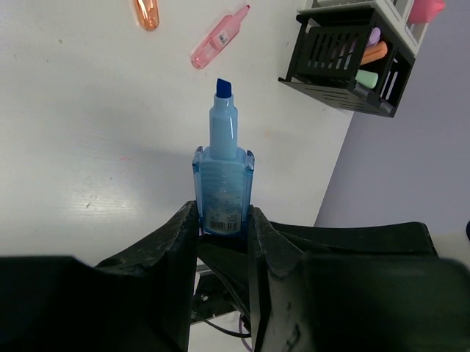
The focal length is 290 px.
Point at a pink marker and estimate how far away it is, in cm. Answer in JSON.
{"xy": [225, 31], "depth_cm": 37.4}
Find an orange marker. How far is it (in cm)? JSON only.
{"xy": [147, 11], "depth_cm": 30.9}
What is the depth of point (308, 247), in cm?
15.1
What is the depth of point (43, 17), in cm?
26.2
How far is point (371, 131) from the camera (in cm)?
69.1
